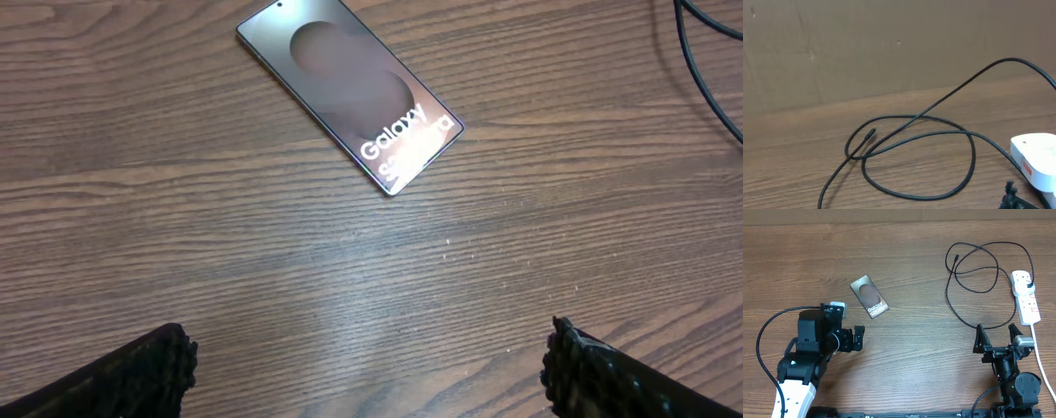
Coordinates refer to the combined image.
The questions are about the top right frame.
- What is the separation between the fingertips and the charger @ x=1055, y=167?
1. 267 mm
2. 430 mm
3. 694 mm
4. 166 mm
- 1
